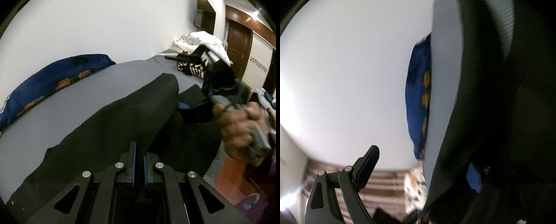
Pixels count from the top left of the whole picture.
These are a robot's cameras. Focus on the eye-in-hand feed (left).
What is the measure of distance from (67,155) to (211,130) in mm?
321

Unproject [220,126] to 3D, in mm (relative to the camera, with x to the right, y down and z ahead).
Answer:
(127, 15, 127)

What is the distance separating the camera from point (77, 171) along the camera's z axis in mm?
142

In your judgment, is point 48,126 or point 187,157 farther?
point 48,126

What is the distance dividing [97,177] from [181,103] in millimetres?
211

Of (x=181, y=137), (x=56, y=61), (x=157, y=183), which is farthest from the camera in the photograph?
(x=56, y=61)

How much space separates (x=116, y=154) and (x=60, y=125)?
0.189 metres

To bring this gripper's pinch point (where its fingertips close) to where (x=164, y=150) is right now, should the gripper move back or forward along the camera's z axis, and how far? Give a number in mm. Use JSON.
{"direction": "forward", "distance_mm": 58}

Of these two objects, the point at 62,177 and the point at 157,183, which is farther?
the point at 62,177

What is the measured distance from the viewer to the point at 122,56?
0.576 meters

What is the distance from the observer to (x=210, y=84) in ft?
0.489

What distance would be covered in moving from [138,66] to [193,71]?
36.6cm

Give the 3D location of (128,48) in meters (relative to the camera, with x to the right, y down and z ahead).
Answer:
(-0.061, -0.428, 0.565)

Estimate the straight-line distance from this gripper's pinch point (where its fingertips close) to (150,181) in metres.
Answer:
0.069

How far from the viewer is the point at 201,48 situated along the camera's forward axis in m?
0.120

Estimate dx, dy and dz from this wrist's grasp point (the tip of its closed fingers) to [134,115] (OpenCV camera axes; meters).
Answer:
(-0.007, -0.037, 0.078)

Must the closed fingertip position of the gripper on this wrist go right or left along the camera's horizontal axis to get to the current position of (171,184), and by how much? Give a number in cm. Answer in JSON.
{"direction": "right", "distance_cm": 2.1}

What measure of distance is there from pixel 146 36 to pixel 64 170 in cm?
80.9

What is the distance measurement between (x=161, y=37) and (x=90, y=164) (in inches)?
36.19

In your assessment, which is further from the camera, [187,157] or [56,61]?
[56,61]

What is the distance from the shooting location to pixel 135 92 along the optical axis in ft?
0.904

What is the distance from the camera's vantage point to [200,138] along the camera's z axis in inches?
8.04

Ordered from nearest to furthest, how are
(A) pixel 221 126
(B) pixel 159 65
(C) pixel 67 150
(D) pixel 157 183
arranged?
(D) pixel 157 183 < (A) pixel 221 126 < (C) pixel 67 150 < (B) pixel 159 65

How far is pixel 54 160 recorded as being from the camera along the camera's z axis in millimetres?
147

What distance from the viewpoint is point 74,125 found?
0.761ft

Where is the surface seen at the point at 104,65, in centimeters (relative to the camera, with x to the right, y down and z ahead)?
(-16.7, -25.3, 45.8)

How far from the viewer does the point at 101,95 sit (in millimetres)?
318
